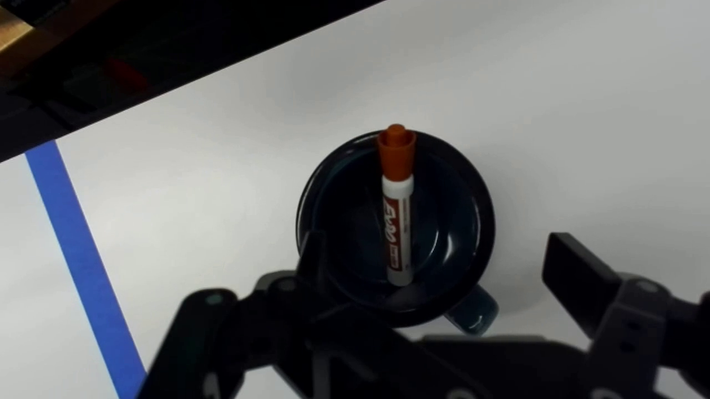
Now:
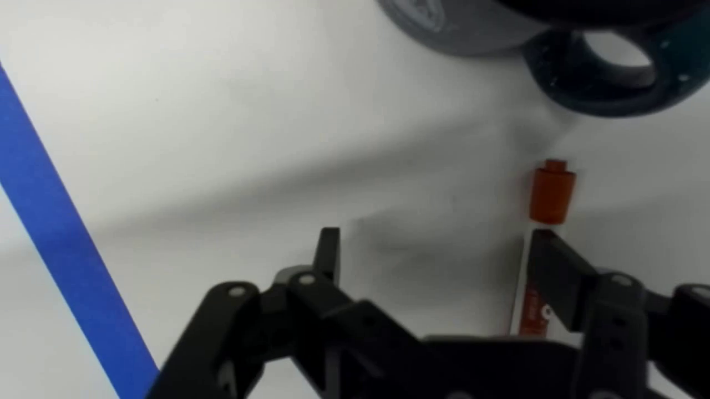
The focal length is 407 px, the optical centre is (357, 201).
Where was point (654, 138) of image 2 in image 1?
[523, 318]
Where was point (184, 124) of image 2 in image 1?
hidden
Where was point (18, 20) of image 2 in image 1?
[141, 305]
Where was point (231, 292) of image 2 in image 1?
on the gripper
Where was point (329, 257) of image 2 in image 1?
on the gripper
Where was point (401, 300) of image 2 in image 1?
out of view
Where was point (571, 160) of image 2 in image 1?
hidden
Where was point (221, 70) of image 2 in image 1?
hidden
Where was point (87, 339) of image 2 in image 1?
out of view
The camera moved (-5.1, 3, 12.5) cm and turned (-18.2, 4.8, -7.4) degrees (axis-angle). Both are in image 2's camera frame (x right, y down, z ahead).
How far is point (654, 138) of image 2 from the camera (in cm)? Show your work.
In image 1: (523, 318)
Lens distortion: small
With the camera's turn undone = (523, 318) rotated by (18.2, -4.8, 7.4) degrees = (471, 201)
Disparity in x = 471 - 654 = -183 px
Pixels from centre = 471 - 357 = 114 px
Depth = (focal length * move right - pixels from centre * move ahead) / disparity = (407 * (-5.1) - 114 * 12.5) / (-183) = (-2075.7 - 1425) / (-183) = -3500.7 / (-183) = 19.1 cm
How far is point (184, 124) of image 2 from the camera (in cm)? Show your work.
In image 1: hidden, so can't triangulate
Estimated depth ~ 17.0 cm
